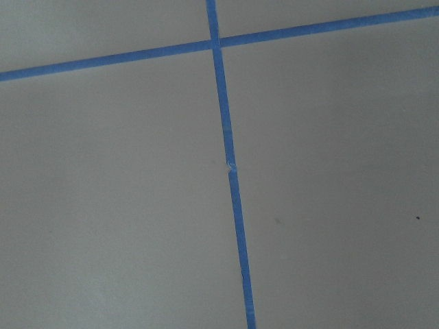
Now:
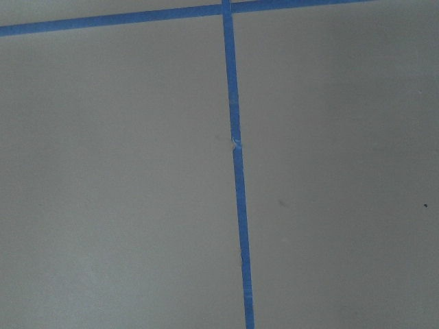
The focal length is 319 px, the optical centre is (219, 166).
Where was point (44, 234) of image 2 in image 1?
[55, 259]
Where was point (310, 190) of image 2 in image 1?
[304, 208]
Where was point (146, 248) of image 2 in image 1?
[151, 269]
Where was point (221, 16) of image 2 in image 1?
[211, 50]
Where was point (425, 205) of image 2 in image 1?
[418, 217]
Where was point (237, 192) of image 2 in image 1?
[234, 213]
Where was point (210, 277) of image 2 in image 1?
[212, 295]
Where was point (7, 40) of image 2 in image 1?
[17, 82]
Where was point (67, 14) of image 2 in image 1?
[70, 56]
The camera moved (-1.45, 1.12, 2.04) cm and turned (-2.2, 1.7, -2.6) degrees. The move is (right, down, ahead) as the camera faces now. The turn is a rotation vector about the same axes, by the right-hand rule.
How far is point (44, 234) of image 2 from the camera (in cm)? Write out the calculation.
Same point in image 1: (55, 259)
Lens distortion: small
Corrected for the turn = (55, 259) rotated by (2.2, -1.7, 2.6) degrees = (41, 239)
Parallax in y = 239 - 234 = 5 px, too small to triangulate
Depth ≈ 34.7 cm
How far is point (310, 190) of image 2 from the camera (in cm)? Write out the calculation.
Same point in image 1: (304, 208)
Lens distortion: small
Corrected for the turn = (304, 208) rotated by (2.2, -1.7, 2.6) degrees = (292, 199)
Parallax in x = 292 - 310 = -18 px
Pixels from centre = 292 - 219 = 73 px
Depth = (focal length * move right - pixels from centre * move ahead) / parallax = (319 * (-1.45) - 73 * 2.04) / (-18) = (-462.55 - 148.92) / (-18) = -611.47 / (-18) = 34.0 cm
